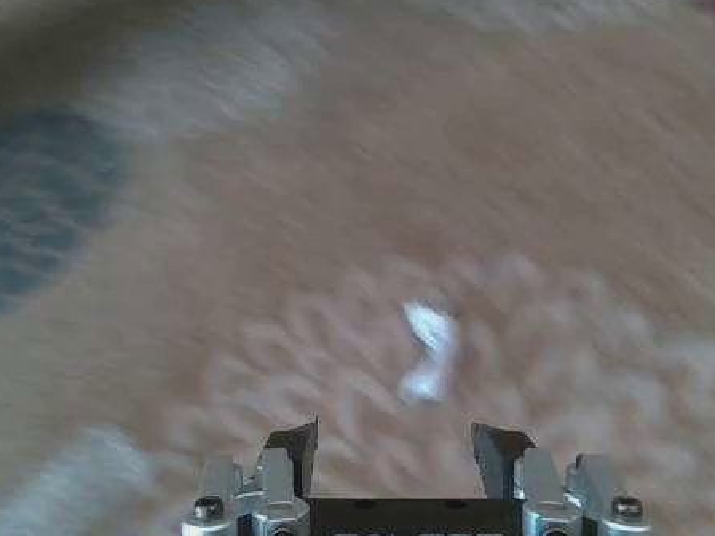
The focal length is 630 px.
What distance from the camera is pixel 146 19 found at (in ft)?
2.93

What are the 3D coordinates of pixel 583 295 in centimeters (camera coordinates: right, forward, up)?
(17.8, 48.7, -2.2)

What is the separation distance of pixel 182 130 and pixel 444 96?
1.045 ft

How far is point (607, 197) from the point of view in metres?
0.55

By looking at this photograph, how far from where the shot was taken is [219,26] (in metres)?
0.88

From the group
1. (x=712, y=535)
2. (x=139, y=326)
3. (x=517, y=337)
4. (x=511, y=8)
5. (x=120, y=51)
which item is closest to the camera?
(x=712, y=535)

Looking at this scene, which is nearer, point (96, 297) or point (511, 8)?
point (96, 297)

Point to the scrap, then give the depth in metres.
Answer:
[436,346], 0.484 metres

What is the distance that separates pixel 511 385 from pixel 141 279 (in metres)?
0.38

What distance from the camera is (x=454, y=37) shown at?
758 millimetres

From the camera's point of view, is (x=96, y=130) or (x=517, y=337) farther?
(x=96, y=130)

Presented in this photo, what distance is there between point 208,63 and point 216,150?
0.610 feet

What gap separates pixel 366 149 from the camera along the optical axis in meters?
0.66

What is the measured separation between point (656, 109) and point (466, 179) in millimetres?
200

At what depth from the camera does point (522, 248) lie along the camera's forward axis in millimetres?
529

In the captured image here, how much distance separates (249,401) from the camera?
499mm

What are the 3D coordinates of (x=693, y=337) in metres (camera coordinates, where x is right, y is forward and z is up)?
(0.243, 0.444, -0.050)

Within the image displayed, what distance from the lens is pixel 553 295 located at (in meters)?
0.49
